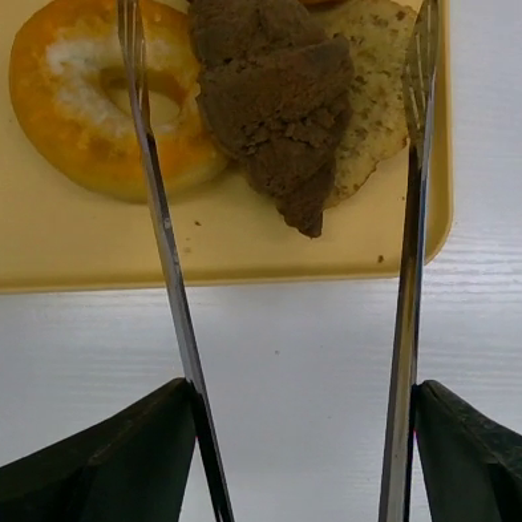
<question>Are the jaws nearer the paler seeded slice @ <369, 92> or the dark brown bread @ <278, 113>? Return JSON.</question>
<answer>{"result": "dark brown bread"}</answer>
<question>how far sideways is the yellow tray @ <32, 226> from the tool tip
Report lengths in centimetres. Return JSON. Positive means right.</question>
<answer>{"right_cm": -13.6}</answer>
<question>How far ahead of your fingertips is the yellow tray @ <32, 226>, counting only the way the gripper faces, in centimetres? Return JSON.</question>
<answer>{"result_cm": 11.3}</answer>
